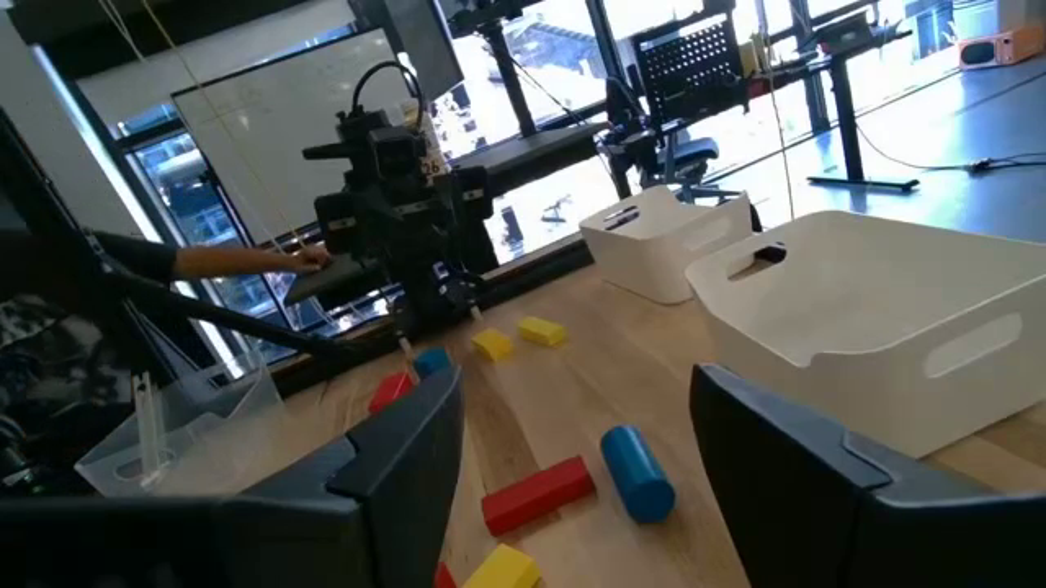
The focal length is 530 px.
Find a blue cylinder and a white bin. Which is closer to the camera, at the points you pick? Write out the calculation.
Blue cylinder: at (644, 489), depth: about 31.1 cm
White bin: at (644, 250), depth: about 55.1 cm
Compare the depths: 31.1 < 55.1
Answer: blue cylinder
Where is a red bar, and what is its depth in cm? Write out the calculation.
Location: (561, 482)
Opposite edges: (486, 519), (587, 473)
Apparent size = sqrt((587 - 486)^2 + (519 - 473)^2) = 111 px
Actual size: about 7.3 cm
Depth = focal length * actual size / apparent size = 530 * 7.3 / 111 = 34.9 cm
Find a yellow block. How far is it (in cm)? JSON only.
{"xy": [540, 329], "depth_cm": 60.5}
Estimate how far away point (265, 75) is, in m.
2.781
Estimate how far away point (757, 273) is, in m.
0.447
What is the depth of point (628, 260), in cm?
59.6
